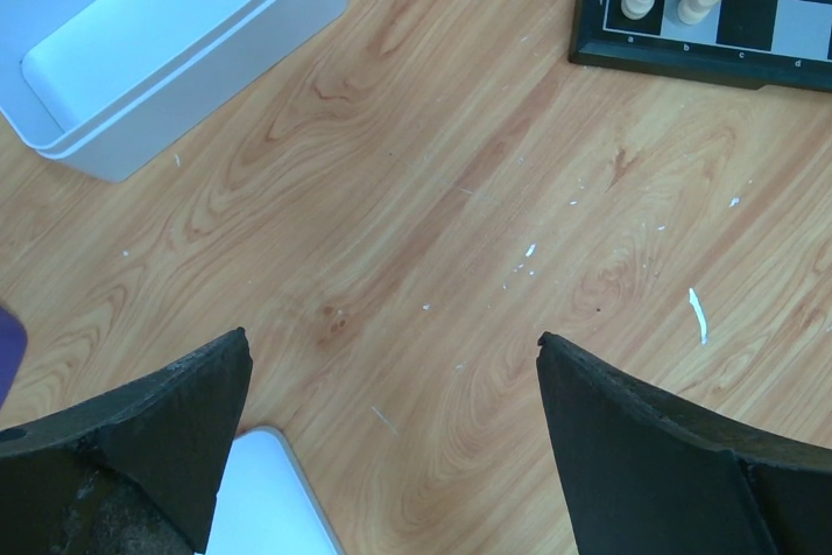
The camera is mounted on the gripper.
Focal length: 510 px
* **measured fingertip distance to the board at pixel (798, 43):** 30.8 centimetres
